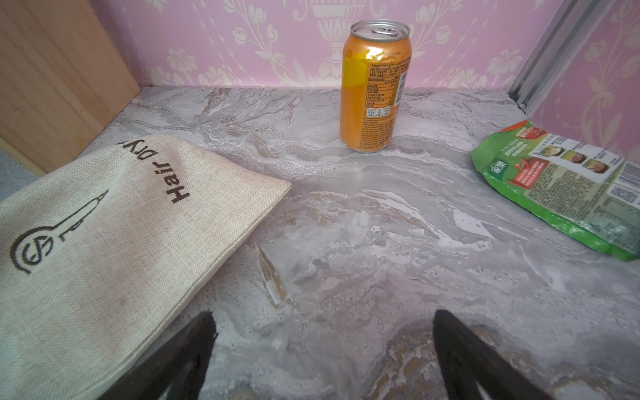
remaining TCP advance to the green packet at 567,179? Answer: about 14.0 cm
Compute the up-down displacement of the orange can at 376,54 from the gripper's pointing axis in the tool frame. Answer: 10.3 cm up
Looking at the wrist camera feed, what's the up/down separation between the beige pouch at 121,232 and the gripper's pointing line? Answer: 0.9 cm up
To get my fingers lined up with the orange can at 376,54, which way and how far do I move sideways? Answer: 4.7 cm to the right
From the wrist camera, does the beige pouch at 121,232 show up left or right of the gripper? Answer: left
